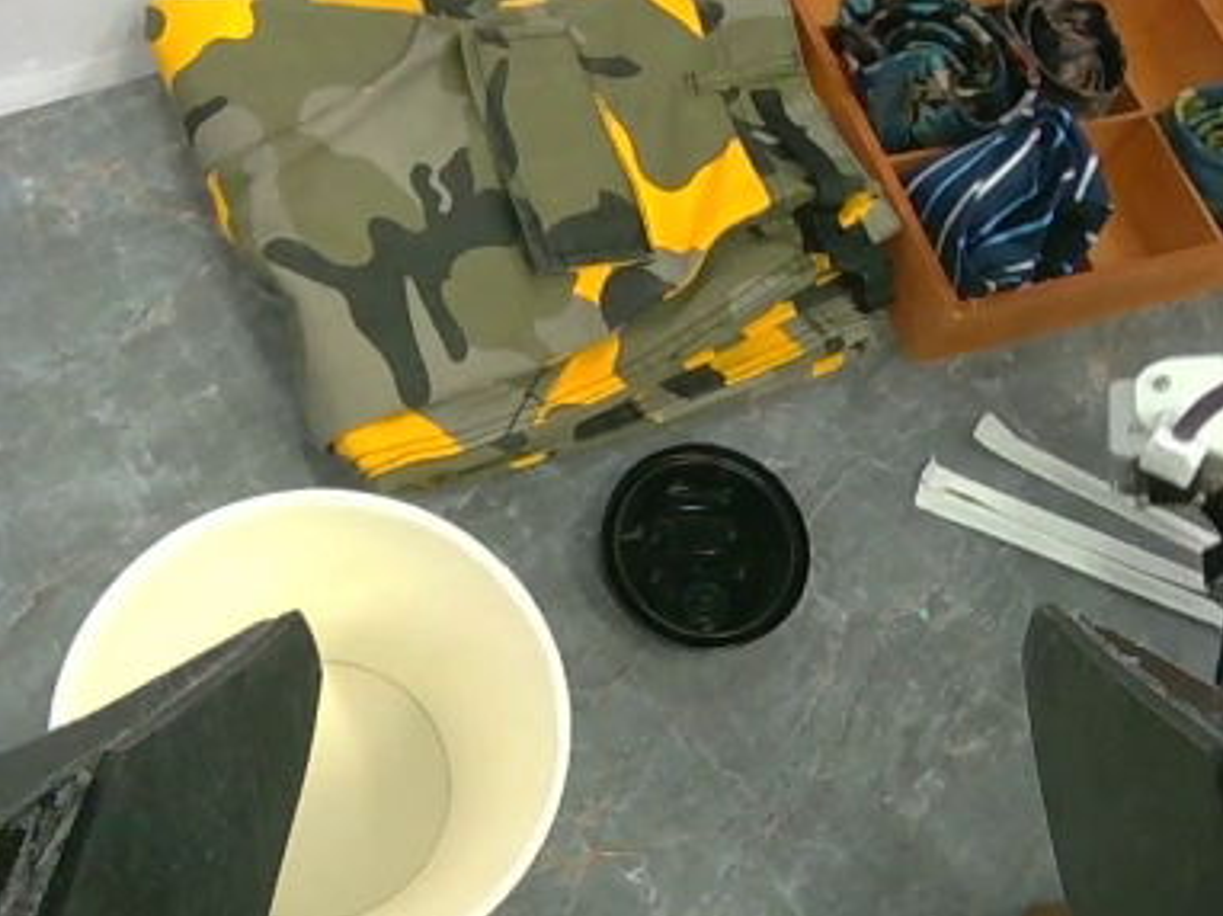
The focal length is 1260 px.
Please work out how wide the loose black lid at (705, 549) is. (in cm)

9 centimeters.

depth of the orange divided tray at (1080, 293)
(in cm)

61 centimeters.

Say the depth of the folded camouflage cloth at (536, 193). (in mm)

551 millimeters.

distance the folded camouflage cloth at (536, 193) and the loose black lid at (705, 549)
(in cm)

17 centimeters.

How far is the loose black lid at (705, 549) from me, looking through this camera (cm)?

54 centimeters.

